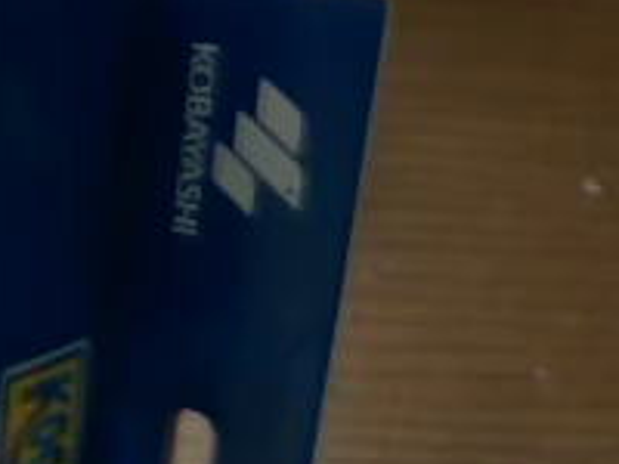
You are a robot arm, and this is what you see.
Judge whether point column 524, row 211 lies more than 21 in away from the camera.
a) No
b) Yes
a)

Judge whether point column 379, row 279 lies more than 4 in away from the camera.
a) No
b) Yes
b)

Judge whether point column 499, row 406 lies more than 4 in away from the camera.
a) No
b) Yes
b)

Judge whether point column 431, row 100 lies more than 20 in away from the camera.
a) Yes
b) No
b)

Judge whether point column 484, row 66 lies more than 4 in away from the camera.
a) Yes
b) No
a)

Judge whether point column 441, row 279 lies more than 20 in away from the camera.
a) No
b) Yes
a)

